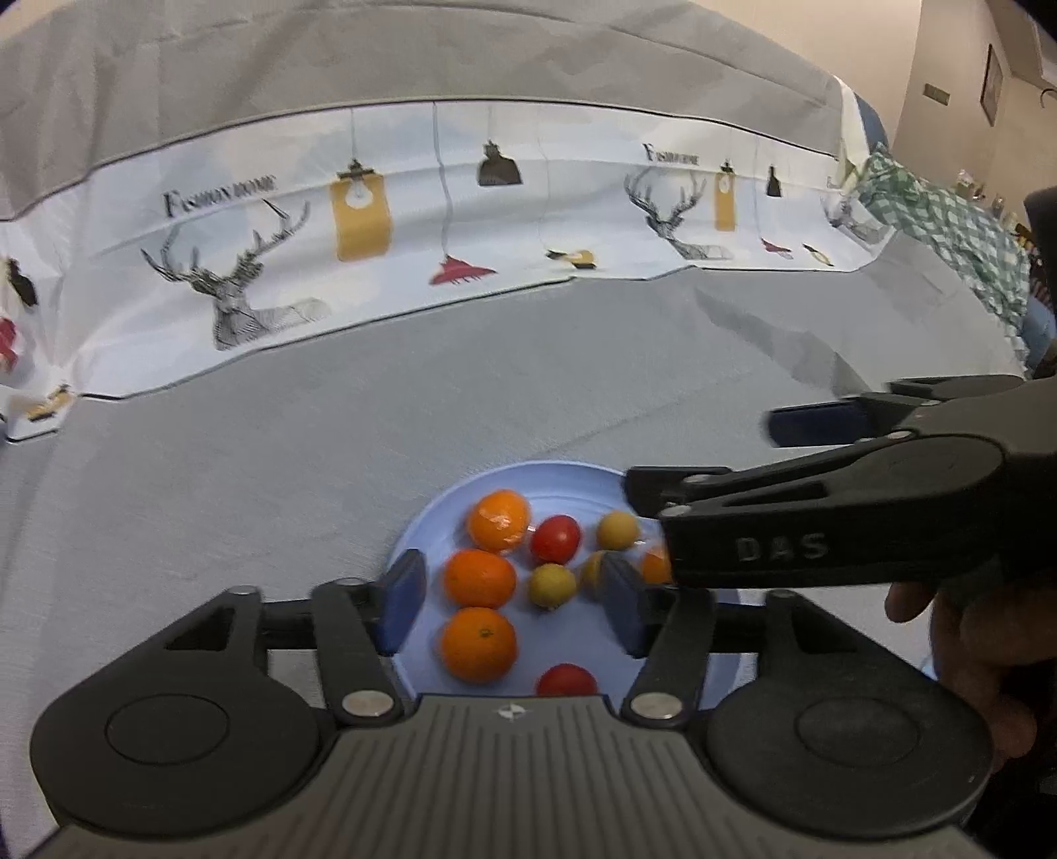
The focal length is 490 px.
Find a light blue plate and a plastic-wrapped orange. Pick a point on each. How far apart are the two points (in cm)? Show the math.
Light blue plate: pixel (574, 634), depth ~ 25.8 cm
Plastic-wrapped orange: pixel (497, 523), depth ~ 27.7 cm
Difference in the image plane ~ 7.4 cm
Depth difference = 27.7 - 25.8 = 1.9 cm
Straight-line distance = sqrt(difference in the image plane**2 + depth difference**2) = sqrt(7.4**2 + 1.9**2) = 7.6 cm
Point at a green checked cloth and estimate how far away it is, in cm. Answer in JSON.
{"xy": [904, 201], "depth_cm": 79.7}
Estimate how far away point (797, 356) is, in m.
0.489
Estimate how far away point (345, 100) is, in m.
0.419
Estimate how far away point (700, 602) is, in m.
0.094
